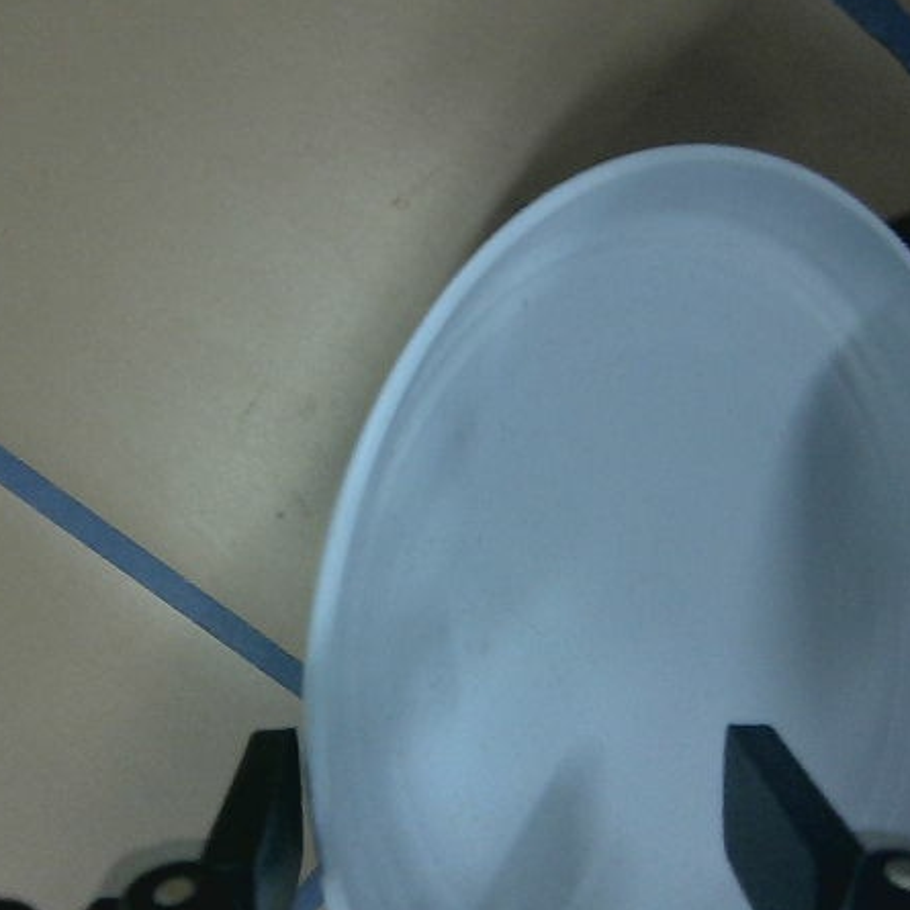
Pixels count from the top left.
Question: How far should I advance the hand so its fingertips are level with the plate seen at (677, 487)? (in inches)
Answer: approximately 2.7 inches

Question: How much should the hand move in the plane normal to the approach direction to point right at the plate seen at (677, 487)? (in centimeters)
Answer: right by 4.4 centimeters, up by 3.6 centimeters

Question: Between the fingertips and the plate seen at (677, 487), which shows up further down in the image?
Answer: the fingertips

